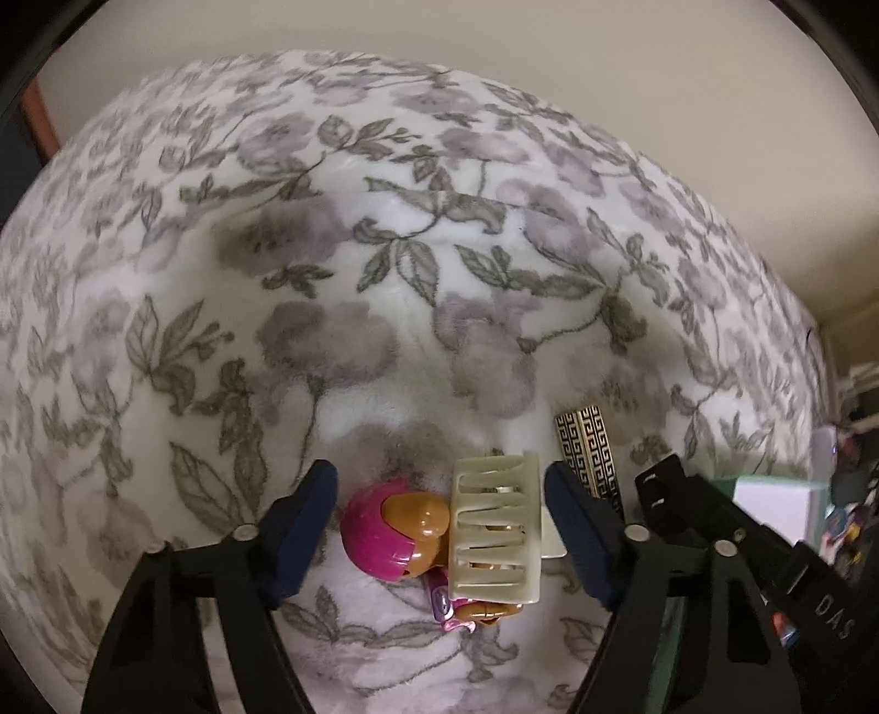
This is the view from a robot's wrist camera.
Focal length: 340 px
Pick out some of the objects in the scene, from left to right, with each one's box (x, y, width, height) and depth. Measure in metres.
- pink and brown toy figure: [340, 478, 181, 152], 0.101 m
- cream plastic hair clip: [448, 453, 94, 151], 0.093 m
- black and gold patterned strip: [555, 405, 69, 113], 0.136 m

